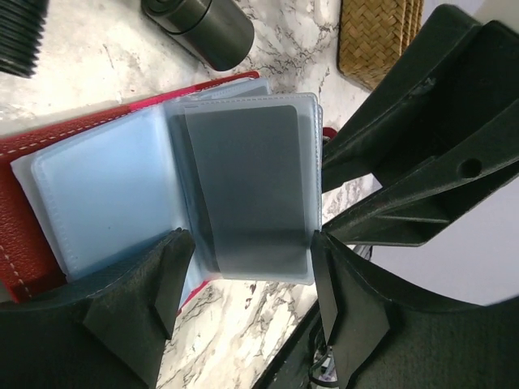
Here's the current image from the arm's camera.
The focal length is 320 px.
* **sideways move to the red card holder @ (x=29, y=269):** 6 cm left
